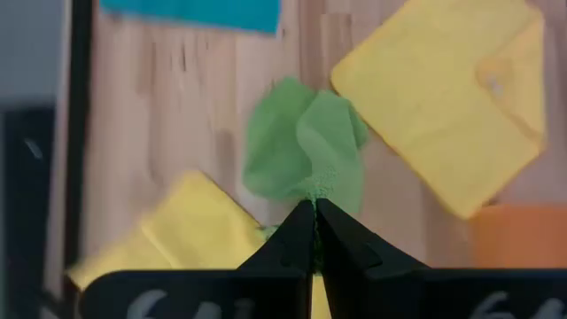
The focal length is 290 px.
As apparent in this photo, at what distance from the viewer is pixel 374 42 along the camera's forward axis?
16.75 inches

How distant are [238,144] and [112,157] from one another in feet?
0.62

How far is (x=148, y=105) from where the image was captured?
1.405ft

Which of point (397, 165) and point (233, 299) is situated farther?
point (397, 165)

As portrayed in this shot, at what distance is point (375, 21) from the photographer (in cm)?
43.2

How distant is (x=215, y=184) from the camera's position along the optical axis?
0.41 m

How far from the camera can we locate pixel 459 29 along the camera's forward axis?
42.4cm

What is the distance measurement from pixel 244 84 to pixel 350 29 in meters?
0.18

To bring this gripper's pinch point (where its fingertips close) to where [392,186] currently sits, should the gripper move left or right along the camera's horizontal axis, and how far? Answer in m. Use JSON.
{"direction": "right", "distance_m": 0.141}

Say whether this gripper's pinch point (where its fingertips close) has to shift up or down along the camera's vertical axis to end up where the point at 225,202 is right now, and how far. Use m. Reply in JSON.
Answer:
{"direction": "down", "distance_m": 0.037}

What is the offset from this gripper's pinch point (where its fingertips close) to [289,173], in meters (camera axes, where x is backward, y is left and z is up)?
(-0.298, 0.006, 0.004)

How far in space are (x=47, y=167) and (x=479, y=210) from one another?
634 mm

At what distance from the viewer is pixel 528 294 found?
0.115ft

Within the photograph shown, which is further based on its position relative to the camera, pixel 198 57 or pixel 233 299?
pixel 198 57

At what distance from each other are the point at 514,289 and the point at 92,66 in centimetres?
54.2

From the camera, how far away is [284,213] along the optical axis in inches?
16.03

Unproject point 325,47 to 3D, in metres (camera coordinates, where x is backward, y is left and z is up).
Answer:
(-0.430, -0.059, 0.173)

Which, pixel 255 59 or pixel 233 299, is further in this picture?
pixel 255 59

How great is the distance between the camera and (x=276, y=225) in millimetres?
405

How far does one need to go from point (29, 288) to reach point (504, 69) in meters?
0.75

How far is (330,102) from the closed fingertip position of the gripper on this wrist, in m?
0.33

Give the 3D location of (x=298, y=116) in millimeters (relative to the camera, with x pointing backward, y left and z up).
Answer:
(-412, -17, 66)

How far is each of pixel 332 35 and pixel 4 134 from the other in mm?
526

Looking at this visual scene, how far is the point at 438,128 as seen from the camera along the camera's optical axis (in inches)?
16.12

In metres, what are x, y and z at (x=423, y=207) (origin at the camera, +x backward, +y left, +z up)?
(-0.402, -0.193, -0.064)
